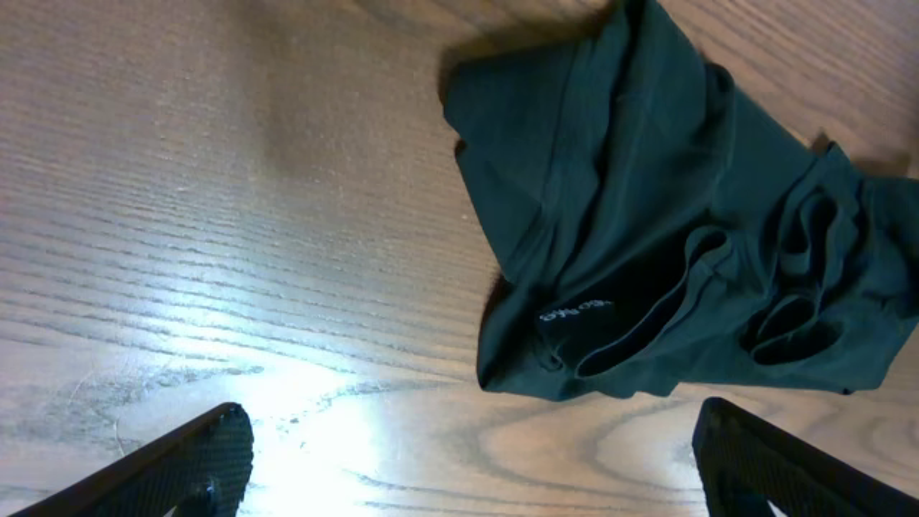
Measured at the fingertips, my distance to the white logo is 20.2 cm.
I need to move sideways to line up with the garment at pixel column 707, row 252, and the move is 15.9 cm to the right.
